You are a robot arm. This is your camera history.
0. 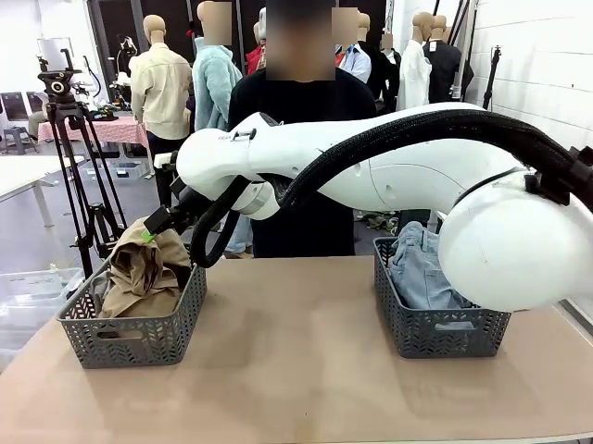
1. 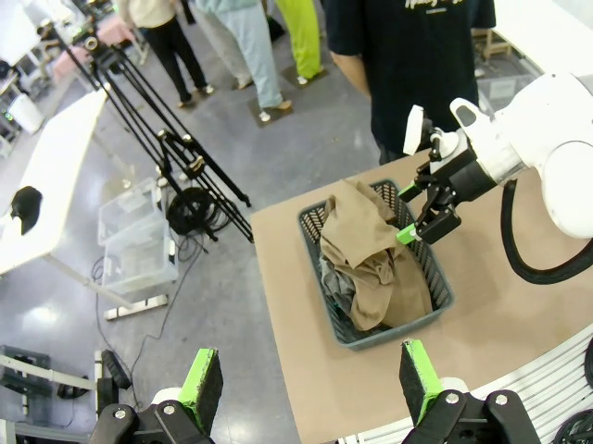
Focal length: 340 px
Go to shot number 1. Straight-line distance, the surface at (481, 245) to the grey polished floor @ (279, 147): 1.55 m.
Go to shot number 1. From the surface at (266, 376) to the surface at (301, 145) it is 1.31 m.
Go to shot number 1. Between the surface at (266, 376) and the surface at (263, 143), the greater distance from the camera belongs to the surface at (263, 143).
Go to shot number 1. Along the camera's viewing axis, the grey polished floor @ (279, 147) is 2.03 m out.
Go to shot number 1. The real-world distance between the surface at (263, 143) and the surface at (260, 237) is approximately 1.38 m.
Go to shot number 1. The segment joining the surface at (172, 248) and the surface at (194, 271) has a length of 0.18 m.
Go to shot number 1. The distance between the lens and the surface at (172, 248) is 1.78 m.
